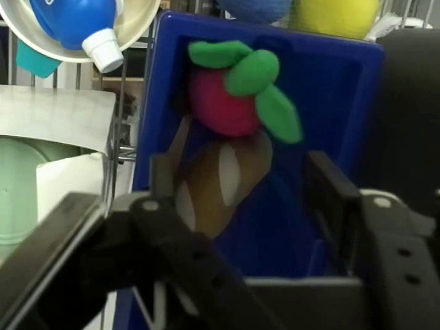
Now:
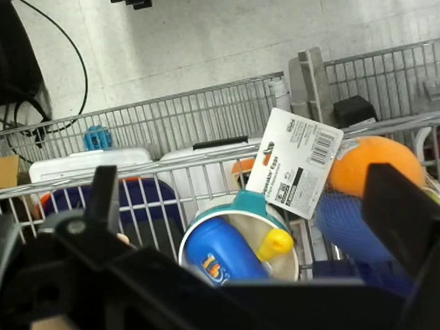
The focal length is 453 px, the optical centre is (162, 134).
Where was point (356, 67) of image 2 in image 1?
out of view
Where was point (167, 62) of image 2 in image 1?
out of view
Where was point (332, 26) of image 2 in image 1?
out of view
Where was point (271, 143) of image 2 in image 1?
out of view
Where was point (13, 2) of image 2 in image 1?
out of view
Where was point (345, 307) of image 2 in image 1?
on the gripper
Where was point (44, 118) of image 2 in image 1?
out of view
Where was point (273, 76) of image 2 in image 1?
out of view
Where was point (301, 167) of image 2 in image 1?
out of view
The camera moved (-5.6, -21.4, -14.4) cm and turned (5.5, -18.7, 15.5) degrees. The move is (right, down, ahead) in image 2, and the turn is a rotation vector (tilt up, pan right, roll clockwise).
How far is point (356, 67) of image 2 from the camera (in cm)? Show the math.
In image 1: out of view, so can't triangulate
Depth by eye ≈ 107.4 cm
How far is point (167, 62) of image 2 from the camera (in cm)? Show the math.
In image 1: out of view, so can't triangulate
Depth by eye ≈ 122.5 cm
